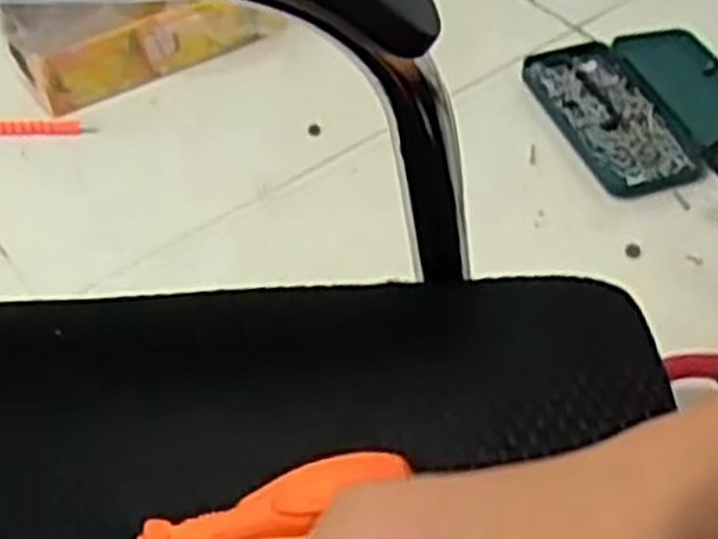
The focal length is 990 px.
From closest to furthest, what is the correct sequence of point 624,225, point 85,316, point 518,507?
point 518,507
point 85,316
point 624,225

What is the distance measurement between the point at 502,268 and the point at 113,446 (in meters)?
0.73

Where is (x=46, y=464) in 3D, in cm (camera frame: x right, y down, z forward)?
(-13.4, 8.3, 42.0)

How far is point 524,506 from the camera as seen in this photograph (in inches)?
10.48

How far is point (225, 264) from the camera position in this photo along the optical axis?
3.686ft

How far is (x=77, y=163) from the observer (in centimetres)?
120.2

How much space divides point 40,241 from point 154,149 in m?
0.18

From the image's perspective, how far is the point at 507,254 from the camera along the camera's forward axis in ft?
3.63

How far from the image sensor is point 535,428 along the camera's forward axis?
16.47 inches

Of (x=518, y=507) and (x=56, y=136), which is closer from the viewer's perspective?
(x=518, y=507)

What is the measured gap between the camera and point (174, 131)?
1198mm

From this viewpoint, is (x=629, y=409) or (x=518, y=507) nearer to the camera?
(x=518, y=507)

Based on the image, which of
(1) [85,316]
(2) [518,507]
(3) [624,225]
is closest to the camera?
(2) [518,507]

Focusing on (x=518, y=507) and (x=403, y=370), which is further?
(x=403, y=370)

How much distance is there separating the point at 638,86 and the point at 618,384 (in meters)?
0.89

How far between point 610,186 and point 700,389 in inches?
11.84

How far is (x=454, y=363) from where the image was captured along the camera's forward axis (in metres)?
0.44

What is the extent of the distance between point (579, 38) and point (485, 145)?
27.0cm

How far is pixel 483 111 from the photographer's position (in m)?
1.23

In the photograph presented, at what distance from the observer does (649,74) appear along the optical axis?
1264 mm

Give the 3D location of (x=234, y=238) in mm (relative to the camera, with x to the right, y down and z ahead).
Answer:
(-144, -36, 1131)

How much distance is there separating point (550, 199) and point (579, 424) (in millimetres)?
758

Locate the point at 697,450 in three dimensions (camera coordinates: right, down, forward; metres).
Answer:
(0.091, 0.048, 0.283)
